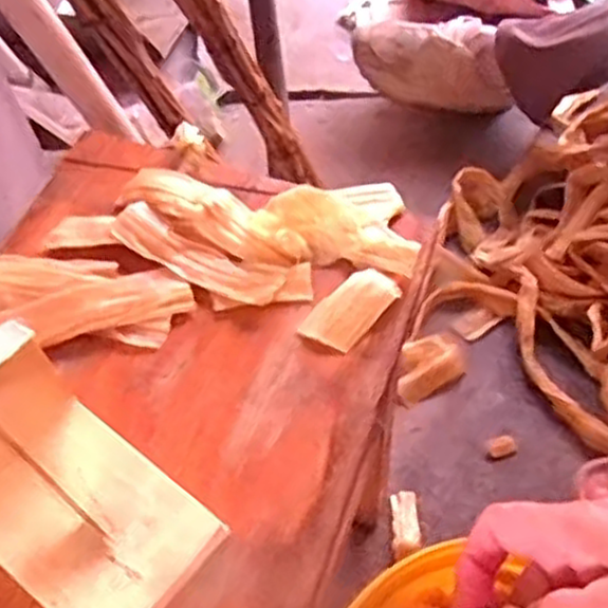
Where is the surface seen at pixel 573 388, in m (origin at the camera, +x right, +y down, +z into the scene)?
(0.289, 0.091, 0.874)

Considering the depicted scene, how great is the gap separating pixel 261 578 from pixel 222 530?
0.029 meters

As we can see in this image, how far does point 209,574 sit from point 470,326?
0.590 meters

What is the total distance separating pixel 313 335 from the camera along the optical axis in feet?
1.501

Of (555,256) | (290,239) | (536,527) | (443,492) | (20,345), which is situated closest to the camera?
(536,527)

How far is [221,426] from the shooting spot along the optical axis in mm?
435

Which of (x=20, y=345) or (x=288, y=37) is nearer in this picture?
(x=20, y=345)

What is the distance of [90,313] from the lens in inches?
18.14

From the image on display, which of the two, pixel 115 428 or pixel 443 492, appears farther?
pixel 443 492

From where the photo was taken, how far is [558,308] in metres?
0.910

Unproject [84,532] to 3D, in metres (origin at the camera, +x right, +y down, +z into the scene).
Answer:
(-0.099, 0.103, 0.390)

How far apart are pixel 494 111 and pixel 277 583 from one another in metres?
0.781

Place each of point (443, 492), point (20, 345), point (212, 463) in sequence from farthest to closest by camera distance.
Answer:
point (443, 492)
point (212, 463)
point (20, 345)

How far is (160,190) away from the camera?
0.495 metres

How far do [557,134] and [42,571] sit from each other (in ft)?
2.850

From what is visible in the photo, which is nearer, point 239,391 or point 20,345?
point 20,345

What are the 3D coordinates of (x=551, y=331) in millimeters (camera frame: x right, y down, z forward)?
(275, 30, 905)

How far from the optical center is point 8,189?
2.011 ft

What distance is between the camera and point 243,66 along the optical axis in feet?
2.724

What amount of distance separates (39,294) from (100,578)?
0.526ft

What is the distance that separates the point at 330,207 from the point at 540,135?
0.632 metres

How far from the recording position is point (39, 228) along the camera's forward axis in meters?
0.511

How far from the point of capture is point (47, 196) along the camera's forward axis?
0.520 metres
